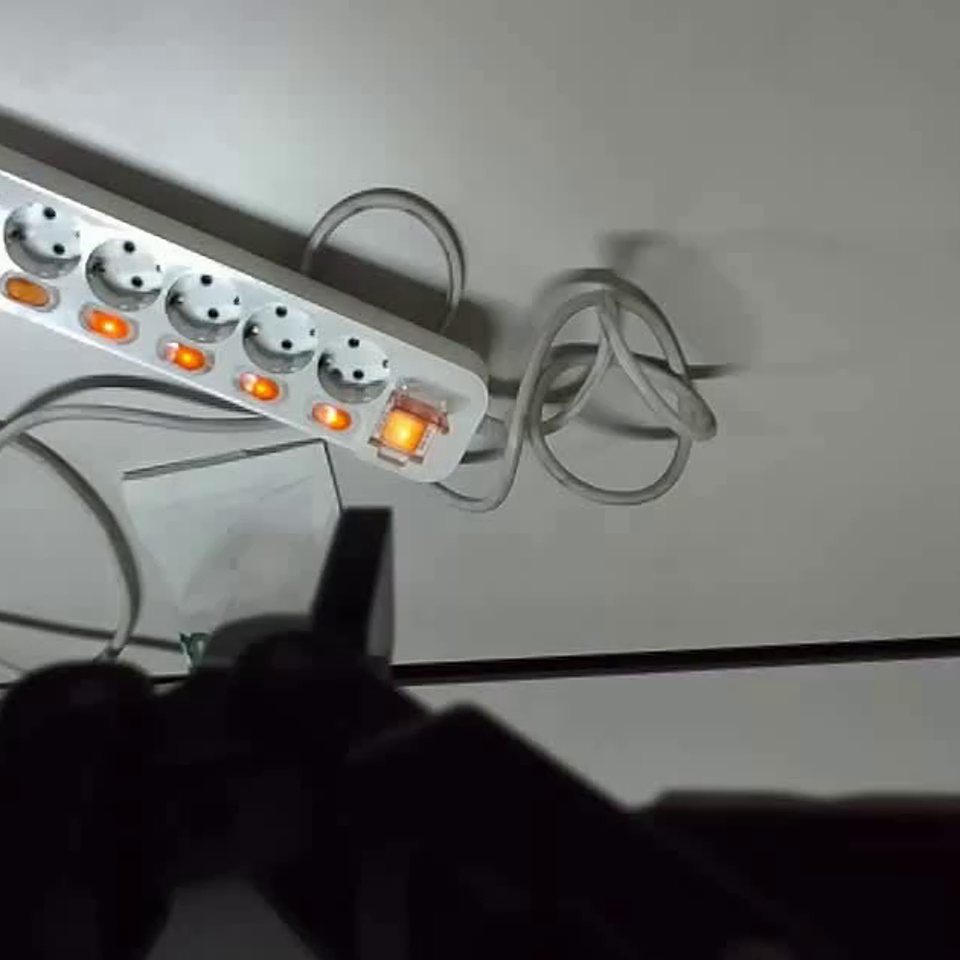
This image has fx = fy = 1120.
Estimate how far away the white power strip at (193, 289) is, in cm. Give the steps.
Physical size ~ 7.8 cm
Edges: (158, 373), (215, 238)
Size in the image = sqrt((215 - 158)**2 + (373 - 238)**2) = 147 px
Depth = focal length * physical size / size in the image = 1120 * 7.8 / 147 = 59.4 cm
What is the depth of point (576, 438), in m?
0.686
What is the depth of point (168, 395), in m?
0.647
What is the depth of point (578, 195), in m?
0.614
